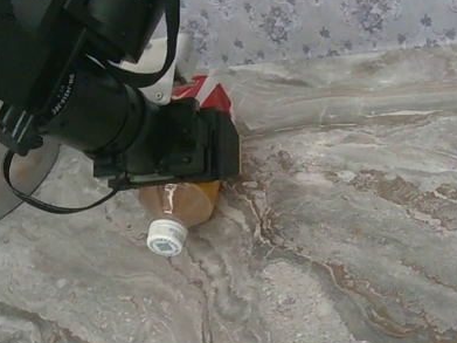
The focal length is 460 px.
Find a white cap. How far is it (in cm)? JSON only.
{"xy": [166, 235], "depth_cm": 38.2}
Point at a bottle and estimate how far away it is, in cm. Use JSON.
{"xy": [180, 203], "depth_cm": 39.4}
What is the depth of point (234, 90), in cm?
55.8
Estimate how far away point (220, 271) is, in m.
0.394
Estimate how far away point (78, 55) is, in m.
0.255
